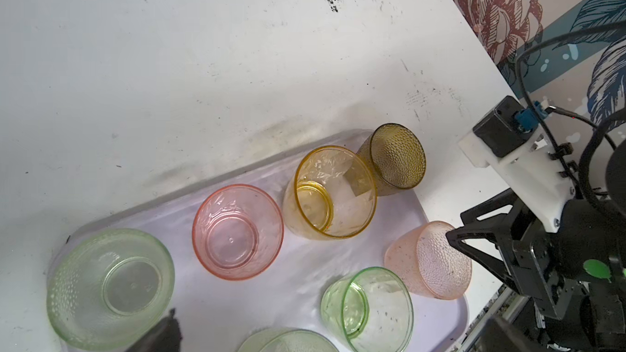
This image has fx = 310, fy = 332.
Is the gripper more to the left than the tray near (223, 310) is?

No.

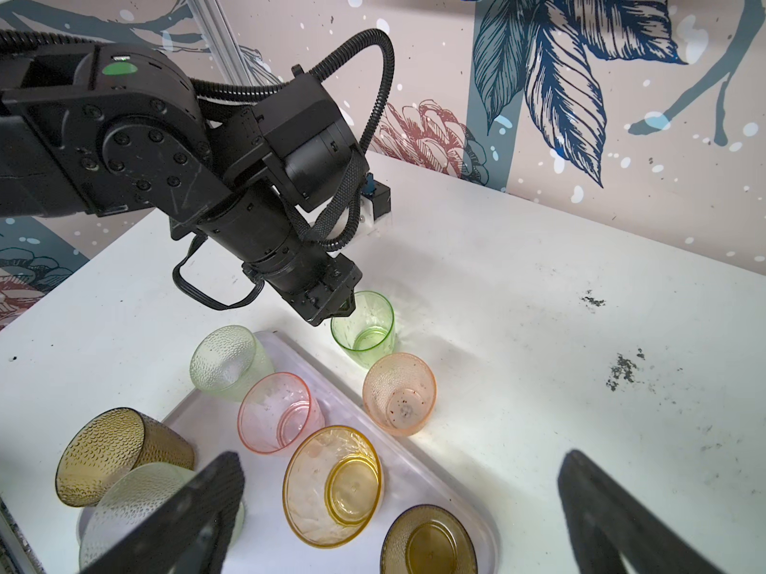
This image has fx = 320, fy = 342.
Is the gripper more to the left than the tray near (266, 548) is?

No.

